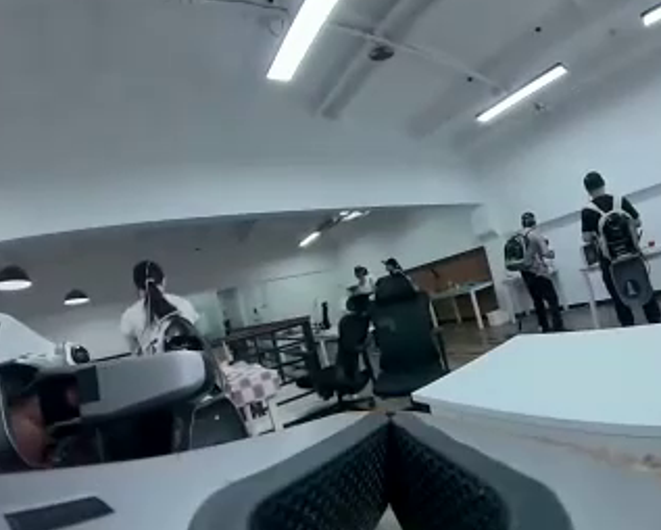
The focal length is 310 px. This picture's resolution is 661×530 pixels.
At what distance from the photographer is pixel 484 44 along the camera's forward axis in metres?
2.88

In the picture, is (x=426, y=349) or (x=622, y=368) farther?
(x=426, y=349)

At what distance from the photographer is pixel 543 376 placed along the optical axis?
0.69 m

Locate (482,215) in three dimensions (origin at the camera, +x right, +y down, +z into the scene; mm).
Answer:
(2662, -875, 5086)

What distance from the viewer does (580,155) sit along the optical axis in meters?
3.47

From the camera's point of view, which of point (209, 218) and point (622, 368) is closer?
point (622, 368)

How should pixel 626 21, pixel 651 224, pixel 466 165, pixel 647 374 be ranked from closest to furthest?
pixel 647 374 → pixel 626 21 → pixel 651 224 → pixel 466 165

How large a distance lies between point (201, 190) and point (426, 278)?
4.25 metres

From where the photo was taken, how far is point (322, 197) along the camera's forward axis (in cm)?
374.5

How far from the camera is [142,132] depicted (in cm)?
300.6

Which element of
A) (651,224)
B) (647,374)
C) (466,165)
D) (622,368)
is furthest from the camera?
(466,165)

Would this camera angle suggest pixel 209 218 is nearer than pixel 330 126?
Yes

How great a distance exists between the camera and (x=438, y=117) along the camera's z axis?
415.0 cm

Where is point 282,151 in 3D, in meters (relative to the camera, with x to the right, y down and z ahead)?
(-0.588, -1.330, 3.636)

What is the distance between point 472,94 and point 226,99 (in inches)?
122.54

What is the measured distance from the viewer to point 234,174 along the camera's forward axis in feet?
11.03

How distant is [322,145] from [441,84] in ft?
5.78

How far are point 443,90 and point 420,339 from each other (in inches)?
133.13

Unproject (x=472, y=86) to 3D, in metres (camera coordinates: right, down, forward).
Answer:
(1.810, -2.399, 3.562)

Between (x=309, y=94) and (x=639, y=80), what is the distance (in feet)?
14.18

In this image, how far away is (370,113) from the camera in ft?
13.70

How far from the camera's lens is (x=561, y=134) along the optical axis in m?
3.63

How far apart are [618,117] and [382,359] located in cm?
433.2
